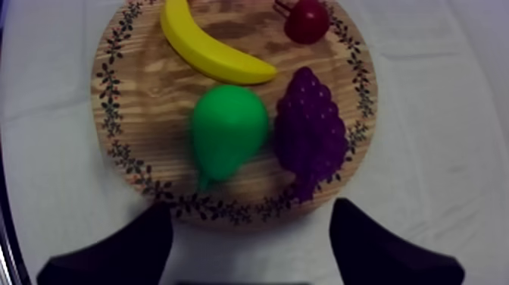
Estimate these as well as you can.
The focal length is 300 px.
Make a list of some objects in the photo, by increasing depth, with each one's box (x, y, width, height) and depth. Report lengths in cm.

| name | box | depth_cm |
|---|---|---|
| green toy pear | [192, 85, 77, 106] | 22.7 |
| purple toy grapes | [274, 67, 74, 135] | 23.7 |
| yellow toy banana | [161, 0, 115, 84] | 24.9 |
| round wooden board | [91, 0, 286, 230] | 26.0 |
| red toy cherry | [275, 0, 54, 44] | 27.8 |

